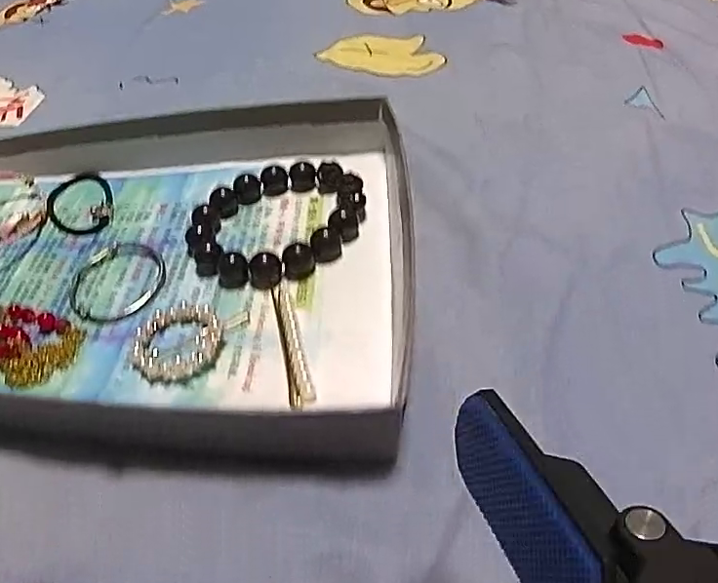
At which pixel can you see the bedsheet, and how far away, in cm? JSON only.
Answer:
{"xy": [559, 144], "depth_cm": 33.0}

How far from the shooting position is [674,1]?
50.8 centimetres

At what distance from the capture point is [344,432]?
182 millimetres

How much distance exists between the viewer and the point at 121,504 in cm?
18.6

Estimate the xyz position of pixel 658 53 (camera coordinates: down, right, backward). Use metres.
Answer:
(-0.180, 0.255, -0.419)

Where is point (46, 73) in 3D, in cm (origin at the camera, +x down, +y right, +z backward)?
(-20.0, -27.9, -46.6)

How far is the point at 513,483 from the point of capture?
95mm

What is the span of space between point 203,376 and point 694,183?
0.906ft

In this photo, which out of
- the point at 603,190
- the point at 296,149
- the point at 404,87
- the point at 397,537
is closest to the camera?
the point at 397,537

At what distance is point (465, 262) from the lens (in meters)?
0.26

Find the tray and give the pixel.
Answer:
[398,281]

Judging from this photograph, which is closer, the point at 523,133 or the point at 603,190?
the point at 603,190

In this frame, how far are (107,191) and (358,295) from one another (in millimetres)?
169

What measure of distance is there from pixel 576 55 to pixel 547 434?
329mm

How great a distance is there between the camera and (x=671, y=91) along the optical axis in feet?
1.23

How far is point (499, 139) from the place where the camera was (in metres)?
0.33

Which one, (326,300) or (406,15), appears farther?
(406,15)

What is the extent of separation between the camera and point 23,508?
18.3 centimetres

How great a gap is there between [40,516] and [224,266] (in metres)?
0.13
